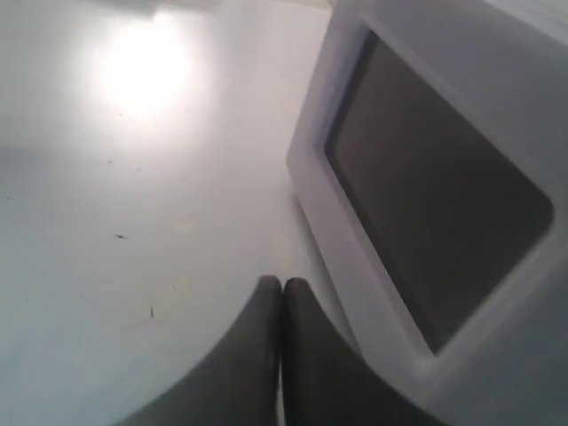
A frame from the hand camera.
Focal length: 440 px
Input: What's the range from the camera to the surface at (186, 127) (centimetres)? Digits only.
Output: 50.5
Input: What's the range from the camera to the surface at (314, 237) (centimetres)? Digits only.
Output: 38.0
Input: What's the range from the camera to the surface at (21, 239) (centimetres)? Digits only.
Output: 33.0
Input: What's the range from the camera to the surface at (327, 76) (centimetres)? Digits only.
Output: 36.6
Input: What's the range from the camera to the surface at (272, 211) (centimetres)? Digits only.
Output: 41.9
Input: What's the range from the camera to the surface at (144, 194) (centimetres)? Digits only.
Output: 39.9
